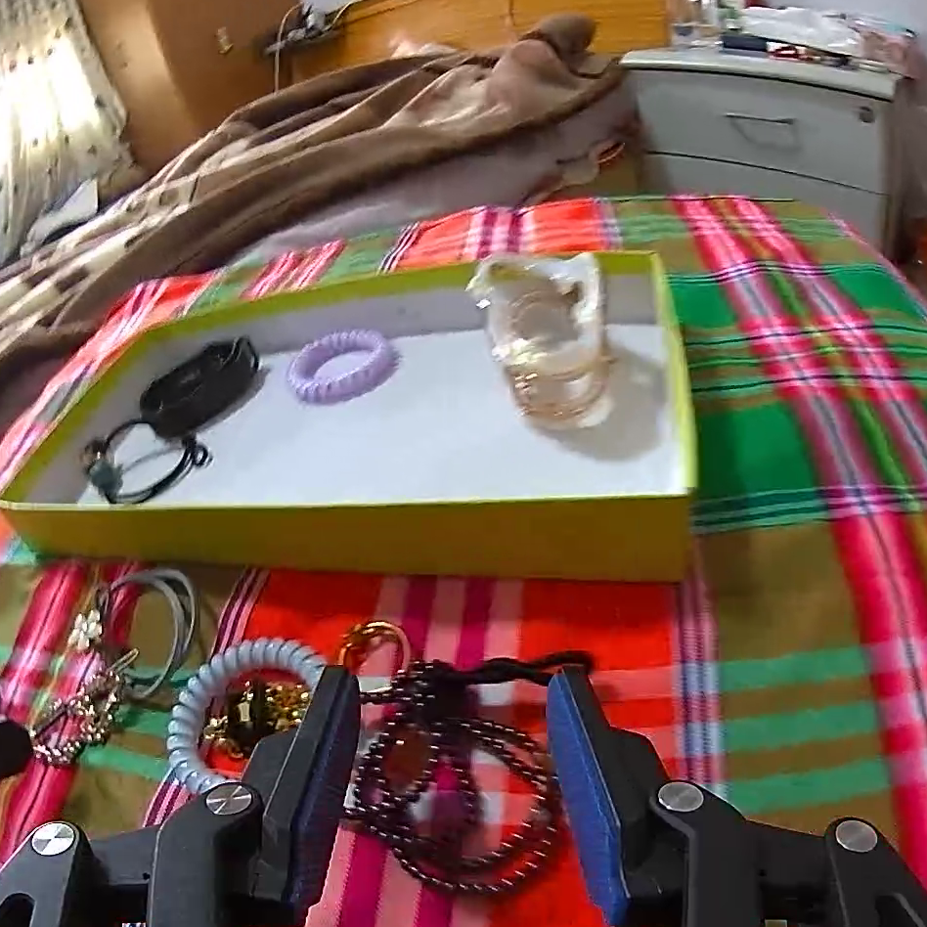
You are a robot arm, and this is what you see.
Input: I want to know how far the yellow box at <356, 543> is from the camera. Round it. Spell it out.
Output: seventeen centimetres
Input: From this photo, how wide is the gold-and-pearl clip at <551, 347>? Round it. Spell it out.
Output: four centimetres
Input: For this image, determine the depth of the gold-and-pearl clip at <551, 347>. Round it. Spell it out.
Output: nineteen centimetres
